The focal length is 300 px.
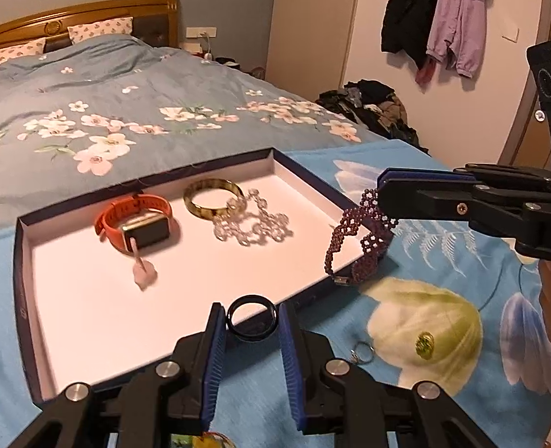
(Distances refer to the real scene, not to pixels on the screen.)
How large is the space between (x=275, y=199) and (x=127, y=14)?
6.821ft

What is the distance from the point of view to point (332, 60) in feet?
6.265

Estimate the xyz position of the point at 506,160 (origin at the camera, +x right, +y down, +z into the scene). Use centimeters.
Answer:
(117.5, -32.5, 117.4)

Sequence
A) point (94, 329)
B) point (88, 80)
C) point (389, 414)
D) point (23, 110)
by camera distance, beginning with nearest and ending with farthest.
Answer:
1. point (389, 414)
2. point (94, 329)
3. point (23, 110)
4. point (88, 80)

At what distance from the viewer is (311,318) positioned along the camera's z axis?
0.216m

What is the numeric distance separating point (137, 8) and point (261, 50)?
1194 millimetres

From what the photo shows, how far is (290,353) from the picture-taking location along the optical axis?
0.089 metres

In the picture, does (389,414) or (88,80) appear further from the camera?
(88,80)

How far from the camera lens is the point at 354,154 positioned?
0.467m

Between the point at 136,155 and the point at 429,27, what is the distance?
1541 millimetres

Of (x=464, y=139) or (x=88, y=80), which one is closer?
(x=88, y=80)

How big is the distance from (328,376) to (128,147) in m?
0.543

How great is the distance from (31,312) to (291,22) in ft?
8.436

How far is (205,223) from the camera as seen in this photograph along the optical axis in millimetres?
280

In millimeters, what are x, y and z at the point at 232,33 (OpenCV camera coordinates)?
(-322, -1590, 2154)

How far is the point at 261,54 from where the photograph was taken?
2.429m

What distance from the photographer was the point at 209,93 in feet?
3.161

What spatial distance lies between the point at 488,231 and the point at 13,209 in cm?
53.4

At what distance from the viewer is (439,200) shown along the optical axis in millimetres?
118

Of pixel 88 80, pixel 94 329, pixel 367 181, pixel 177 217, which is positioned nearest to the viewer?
pixel 94 329

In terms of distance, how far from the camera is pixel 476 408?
0.161m

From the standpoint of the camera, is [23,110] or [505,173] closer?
[505,173]

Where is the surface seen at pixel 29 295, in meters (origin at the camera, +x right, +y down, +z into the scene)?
(-0.187, 0.054, 0.170)
